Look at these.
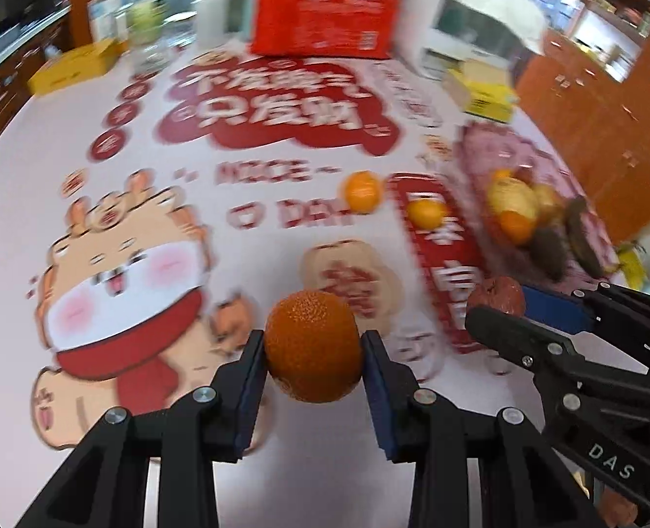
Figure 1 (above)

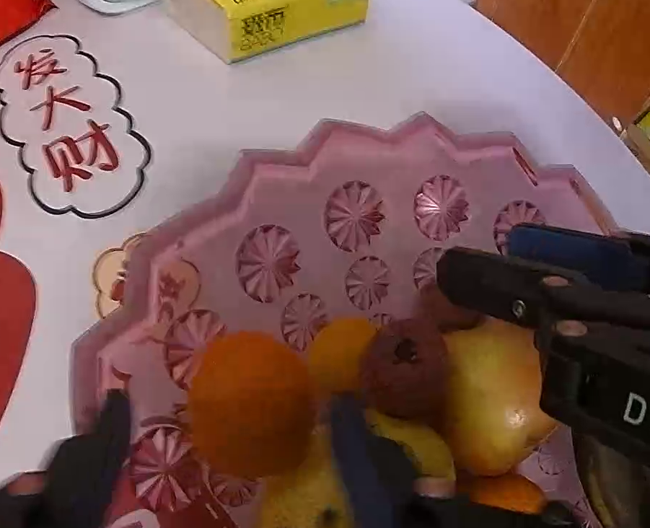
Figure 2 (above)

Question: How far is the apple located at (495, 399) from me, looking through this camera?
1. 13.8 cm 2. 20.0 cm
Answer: 1

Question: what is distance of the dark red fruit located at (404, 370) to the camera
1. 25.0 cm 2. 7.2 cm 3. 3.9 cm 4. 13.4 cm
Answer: 4

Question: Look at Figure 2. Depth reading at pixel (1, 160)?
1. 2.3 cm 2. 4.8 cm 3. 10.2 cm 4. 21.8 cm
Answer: 4

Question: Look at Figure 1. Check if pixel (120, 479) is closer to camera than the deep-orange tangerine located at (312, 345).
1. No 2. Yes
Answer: 2

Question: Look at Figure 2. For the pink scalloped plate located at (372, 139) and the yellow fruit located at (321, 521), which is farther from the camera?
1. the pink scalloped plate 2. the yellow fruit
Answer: 1

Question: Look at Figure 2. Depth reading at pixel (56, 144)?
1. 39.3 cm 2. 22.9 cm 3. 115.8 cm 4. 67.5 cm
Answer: 2

